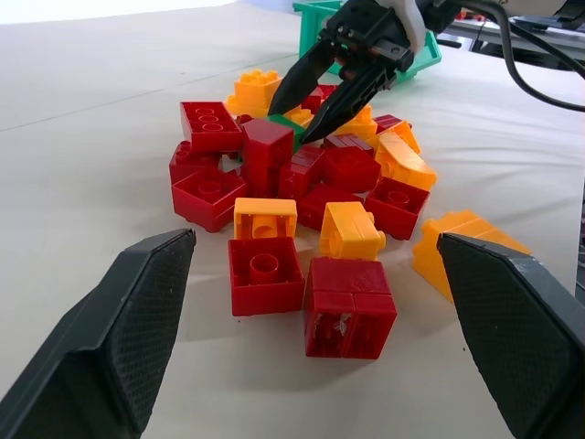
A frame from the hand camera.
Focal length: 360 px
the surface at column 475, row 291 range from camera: 0.084 m
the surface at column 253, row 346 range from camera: 0.150 m
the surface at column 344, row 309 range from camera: 0.132 m
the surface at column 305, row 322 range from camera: 0.153 m
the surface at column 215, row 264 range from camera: 0.184 m
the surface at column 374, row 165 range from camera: 0.236 m
